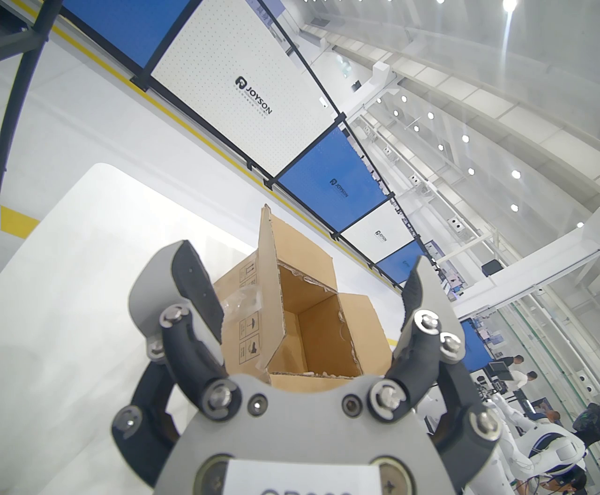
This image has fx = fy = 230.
[request] At what distance from the camera does the point at <532, 265> appear, in feet? Spell it out.
[reply] Fifteen feet
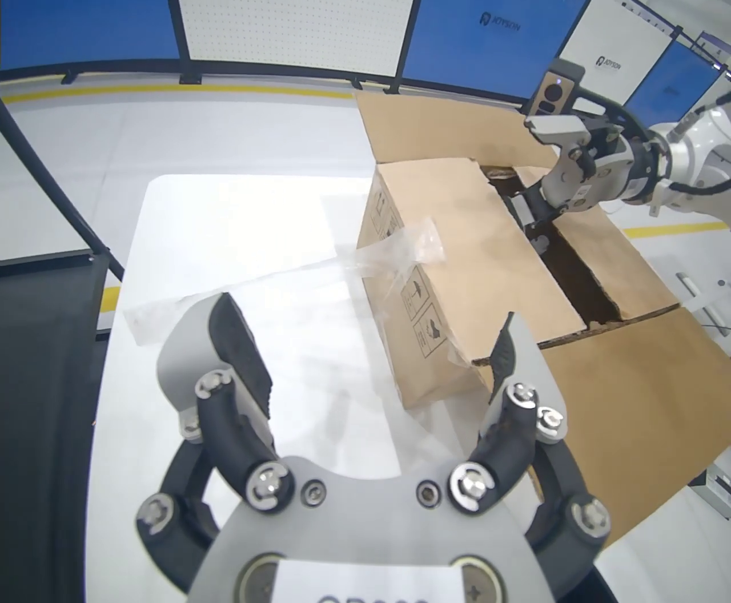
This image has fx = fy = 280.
[request] At what distance from the camera does the point at <489, 72> appear, in feet? Spell it out.
[reply] Seven feet
